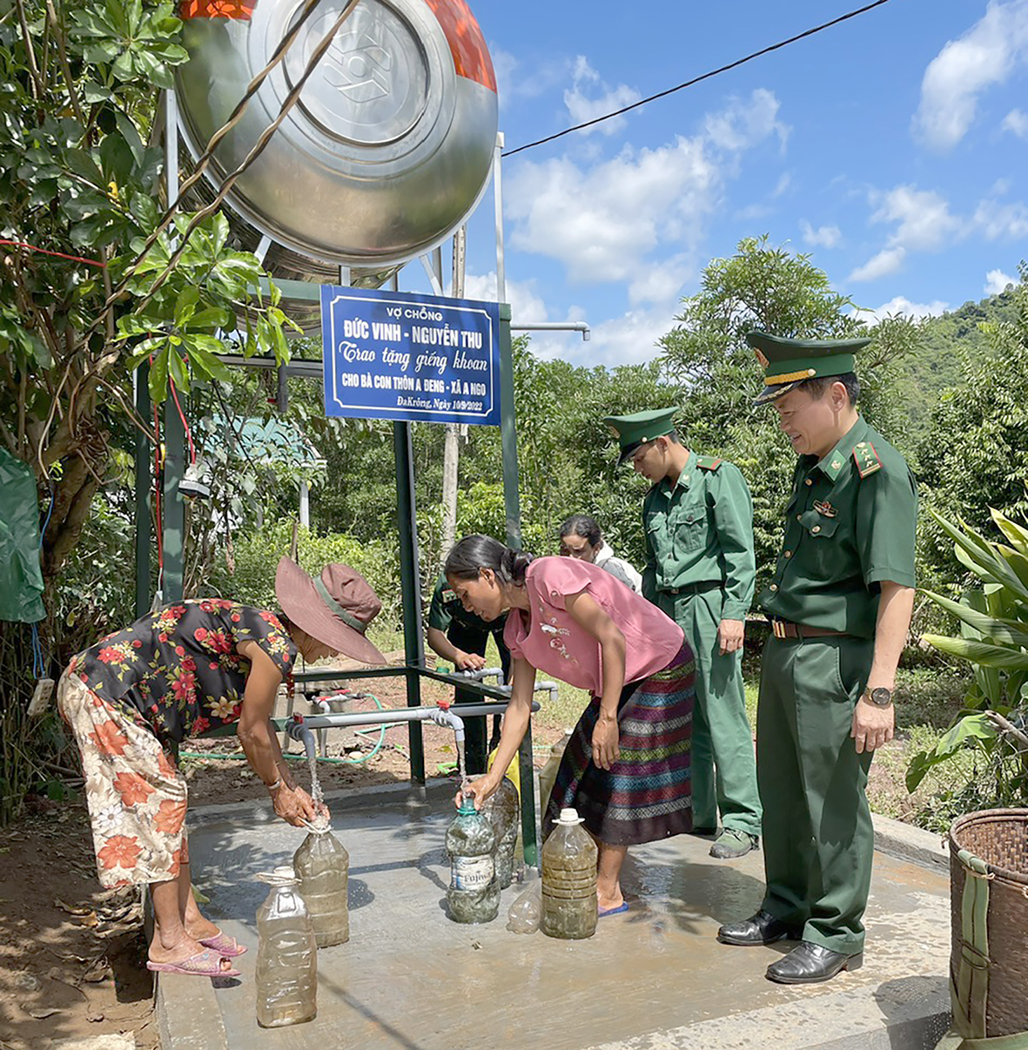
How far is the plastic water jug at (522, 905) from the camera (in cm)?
339.1
